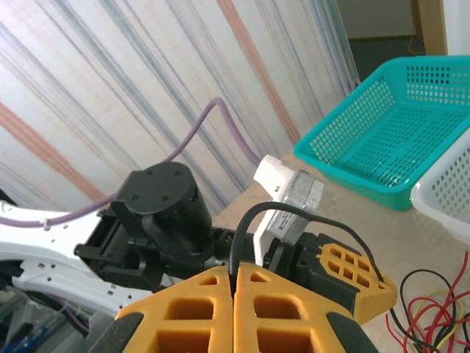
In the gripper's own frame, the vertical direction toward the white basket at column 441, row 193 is down.
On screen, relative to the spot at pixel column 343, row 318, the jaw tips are higher.
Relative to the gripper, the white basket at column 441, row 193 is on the right.
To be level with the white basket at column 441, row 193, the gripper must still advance 29.6 centimeters.
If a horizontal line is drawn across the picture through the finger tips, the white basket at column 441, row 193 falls above it.
